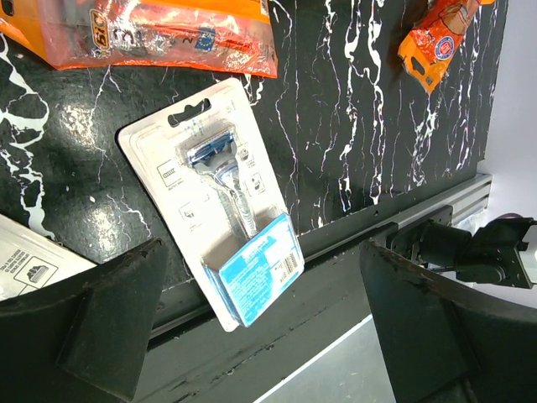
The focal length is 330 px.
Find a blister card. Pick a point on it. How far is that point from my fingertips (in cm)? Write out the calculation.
Where the fingertips would meet: at (265, 247), depth ≈ 14.9 cm
Blister card: at (221, 219), depth ≈ 26.5 cm
Ahead = object depth - fingertip depth = 26.5 - 14.9 = 11.6 cm
Right of the fingertips ≈ -3.7 cm
Down from the fingertips ≈ -0.7 cm
Straight-line distance = √(ahead² + right² + down²) = √(11.6² + (-3.7)² + (-0.7)²) = 12.2 cm
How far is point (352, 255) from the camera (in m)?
0.41
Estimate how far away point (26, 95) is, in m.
0.17
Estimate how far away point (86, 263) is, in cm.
20.6
